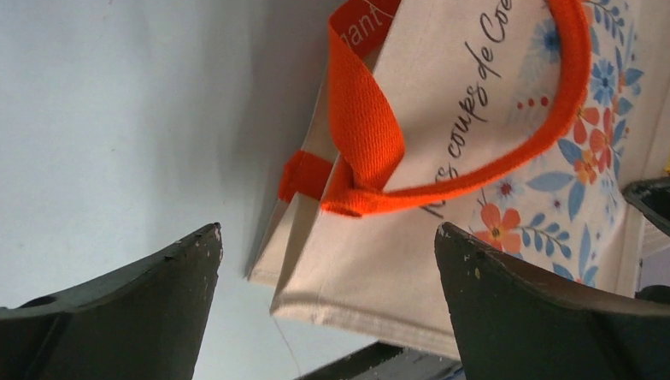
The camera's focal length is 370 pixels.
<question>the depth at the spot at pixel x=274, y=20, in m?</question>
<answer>0.243 metres</answer>
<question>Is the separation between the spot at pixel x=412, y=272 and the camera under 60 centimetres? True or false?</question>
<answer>true</answer>
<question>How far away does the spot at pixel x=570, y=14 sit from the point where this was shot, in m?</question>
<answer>0.243 metres</answer>
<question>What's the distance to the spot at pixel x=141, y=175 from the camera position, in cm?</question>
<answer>21.0 centimetres</answer>
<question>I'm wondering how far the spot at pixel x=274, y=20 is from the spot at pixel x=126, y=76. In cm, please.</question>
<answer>10.0 centimetres</answer>
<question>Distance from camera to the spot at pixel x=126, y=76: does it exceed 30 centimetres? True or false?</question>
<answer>false</answer>
